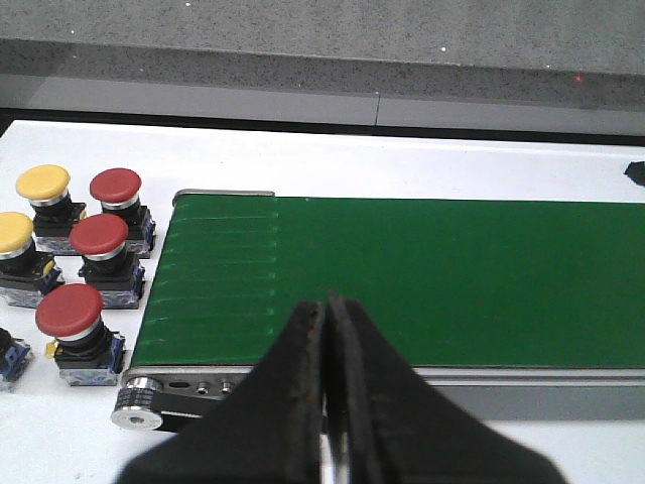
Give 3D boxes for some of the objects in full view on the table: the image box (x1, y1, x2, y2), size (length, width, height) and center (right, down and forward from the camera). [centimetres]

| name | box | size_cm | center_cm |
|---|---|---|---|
| black plastic part | [54, 324, 119, 369] | [3.8, 1.5, 5.0] | [-15.6, 7.8, 33.9] |
| black plastic part | [82, 246, 135, 276] | [3.5, 1.3, 5.6] | [-16.1, 2.8, 38.1] |

